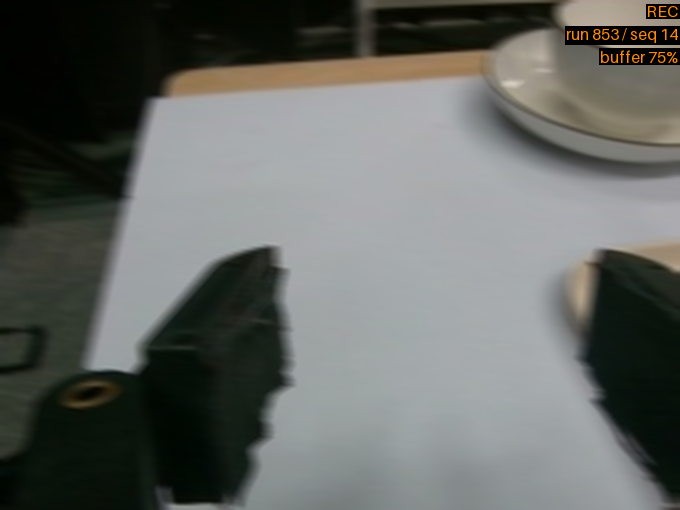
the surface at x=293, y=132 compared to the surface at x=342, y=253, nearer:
the surface at x=342, y=253
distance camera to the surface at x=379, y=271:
27.0 centimetres
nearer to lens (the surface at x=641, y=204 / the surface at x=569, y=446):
the surface at x=569, y=446
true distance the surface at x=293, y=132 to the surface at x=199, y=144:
6.3 centimetres
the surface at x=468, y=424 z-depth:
20.4 centimetres
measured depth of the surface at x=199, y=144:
36.8 centimetres
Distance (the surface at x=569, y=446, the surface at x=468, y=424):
3.9 centimetres
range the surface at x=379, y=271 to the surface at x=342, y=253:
2.3 centimetres
